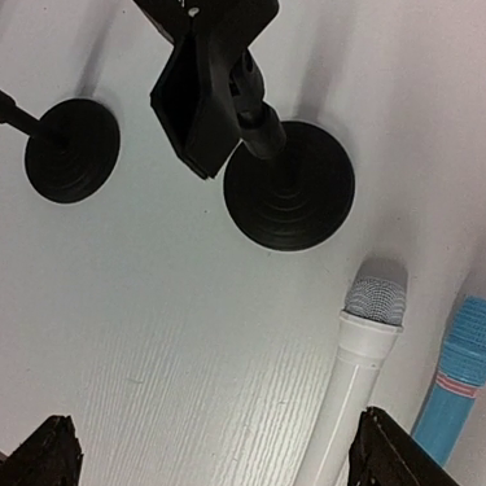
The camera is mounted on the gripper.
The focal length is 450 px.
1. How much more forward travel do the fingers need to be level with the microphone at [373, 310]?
17.0 cm
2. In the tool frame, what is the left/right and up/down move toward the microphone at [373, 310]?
right: 11.2 cm and down: 10.2 cm
